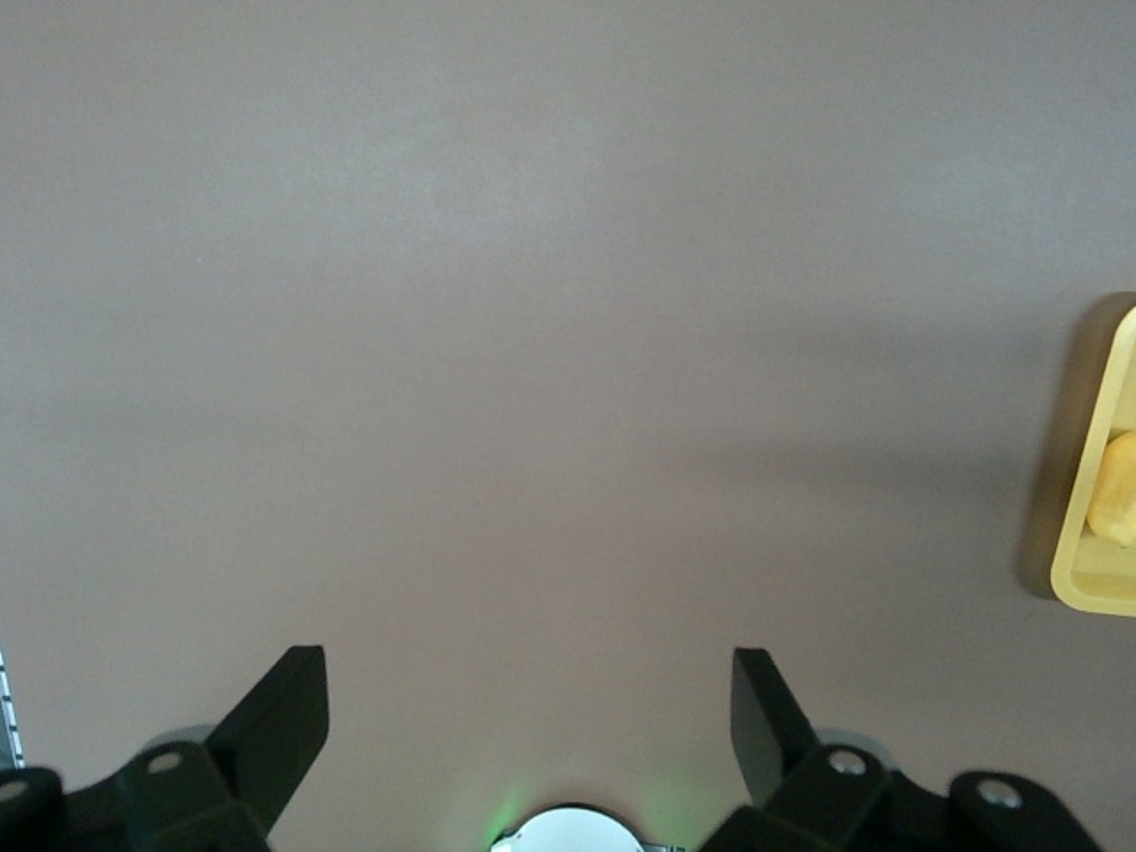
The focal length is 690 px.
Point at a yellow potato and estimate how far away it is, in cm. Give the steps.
Location: (1106, 519)
Endpoints: (1111, 442), (1111, 542)
Size in pixels = 542 − 442 = 100 px
Physical size ≈ 7.9 cm
Distance from the camera = focal length × physical size ÷ size in pixels = 690 × 7.9 ÷ 100 = 54.5 cm
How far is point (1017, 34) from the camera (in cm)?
48.3
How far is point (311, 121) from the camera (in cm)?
55.3
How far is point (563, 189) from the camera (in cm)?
54.5
